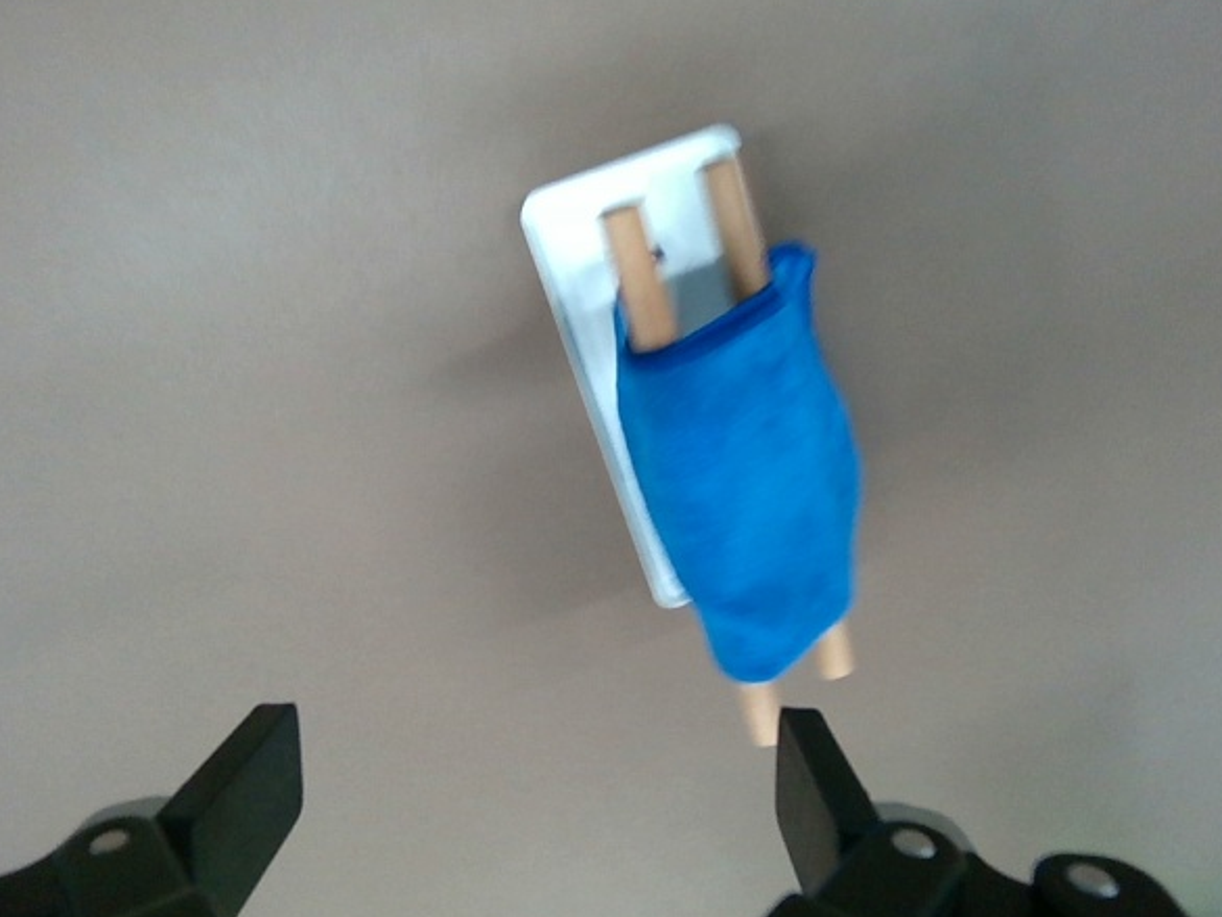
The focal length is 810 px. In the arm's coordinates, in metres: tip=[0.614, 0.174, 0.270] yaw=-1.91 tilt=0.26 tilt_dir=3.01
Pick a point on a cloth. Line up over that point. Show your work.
Cloth: pixel (736, 420)
Going straight down, the gripper lands at: (541, 396)
Offset right in the image ≈ 0.071 m
Offset up in the image ≈ 0.024 m (measured in the arm's xy plane; from this camera angle, the point appears below the landing spot)
Image right, in the arm's axes = (cos(yaw), sin(yaw)) = (cos(-1.91), sin(-1.91)) = (-0.333, -0.943)
Image up, in the arm's axes = (-sin(yaw), cos(yaw)) = (0.943, -0.333)
Move = offset right × image right + offset up × image up = 0.071 × (-0.333, -0.943) + 0.024 × (0.943, -0.333) = (-0.001, -0.075) m
New position = tip + move = (0.614, 0.174) + (-0.001, -0.075) = (0.613, 0.099) m
Distance to move = √((-0.001)² + (-0.075)²) = 0.075 m
Already lined up (within 0.02 m)? 0.075 ≥ 0.02, so no
